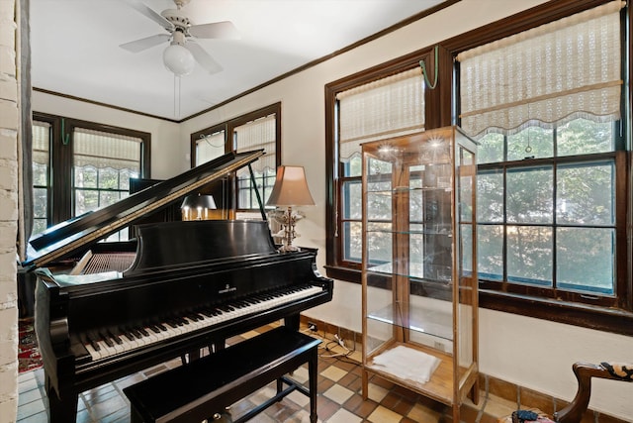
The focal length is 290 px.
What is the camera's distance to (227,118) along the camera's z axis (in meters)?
4.33

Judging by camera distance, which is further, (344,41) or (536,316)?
(344,41)

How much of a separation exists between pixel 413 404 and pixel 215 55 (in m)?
3.64

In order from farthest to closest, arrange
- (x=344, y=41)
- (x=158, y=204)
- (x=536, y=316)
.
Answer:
(x=344, y=41) → (x=536, y=316) → (x=158, y=204)

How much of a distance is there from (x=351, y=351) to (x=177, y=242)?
6.36 ft

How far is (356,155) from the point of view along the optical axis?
9.45ft

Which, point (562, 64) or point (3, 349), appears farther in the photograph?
point (562, 64)

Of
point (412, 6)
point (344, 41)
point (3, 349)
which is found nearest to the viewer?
point (3, 349)

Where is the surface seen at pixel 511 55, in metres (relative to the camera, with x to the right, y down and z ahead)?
(1.36, -1.08, 2.01)

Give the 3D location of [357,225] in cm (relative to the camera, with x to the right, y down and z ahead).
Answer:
(41, 14, 290)

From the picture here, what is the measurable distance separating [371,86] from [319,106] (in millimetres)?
634

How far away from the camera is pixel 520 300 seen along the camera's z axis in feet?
6.37

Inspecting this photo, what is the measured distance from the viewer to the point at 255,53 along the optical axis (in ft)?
9.97

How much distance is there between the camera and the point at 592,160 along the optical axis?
70.1 inches

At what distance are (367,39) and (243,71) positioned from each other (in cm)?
152

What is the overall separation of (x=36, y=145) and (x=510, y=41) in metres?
5.62

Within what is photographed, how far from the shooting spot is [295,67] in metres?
3.33

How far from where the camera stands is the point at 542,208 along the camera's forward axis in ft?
6.36

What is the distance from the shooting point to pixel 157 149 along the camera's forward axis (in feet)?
16.7

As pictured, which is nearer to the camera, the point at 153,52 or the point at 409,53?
the point at 409,53

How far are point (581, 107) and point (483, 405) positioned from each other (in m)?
2.02

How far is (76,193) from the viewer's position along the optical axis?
14.4ft

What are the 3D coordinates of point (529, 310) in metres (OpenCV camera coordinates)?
(1.42, 0.66, 1.92)
